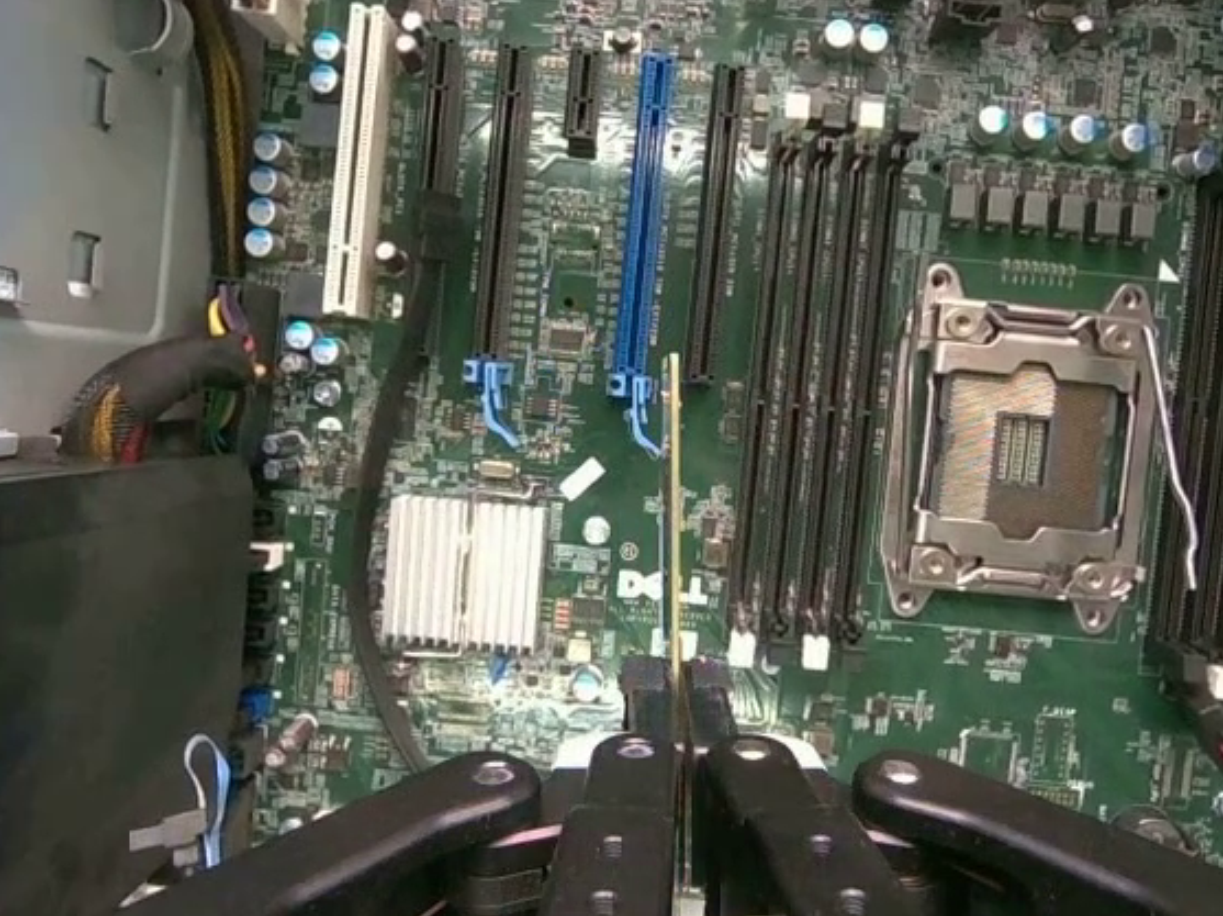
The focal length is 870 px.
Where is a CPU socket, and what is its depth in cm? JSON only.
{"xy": [1026, 442], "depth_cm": 25.1}
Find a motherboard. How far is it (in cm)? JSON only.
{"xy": [574, 324], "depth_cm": 25.3}
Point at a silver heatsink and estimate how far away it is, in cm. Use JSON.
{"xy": [459, 574], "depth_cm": 24.8}
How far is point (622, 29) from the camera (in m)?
0.248
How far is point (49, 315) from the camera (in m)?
0.183
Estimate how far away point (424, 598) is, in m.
0.247
